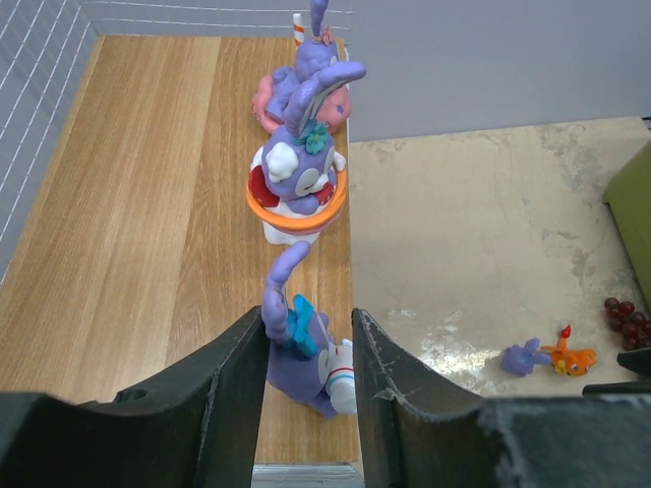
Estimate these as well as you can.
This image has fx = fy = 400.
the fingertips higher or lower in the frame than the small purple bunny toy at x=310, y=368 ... Higher.
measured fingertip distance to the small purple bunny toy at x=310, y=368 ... 2.1 cm.
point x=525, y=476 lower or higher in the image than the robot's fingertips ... Lower.
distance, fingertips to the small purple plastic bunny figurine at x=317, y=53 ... 14.8 cm.
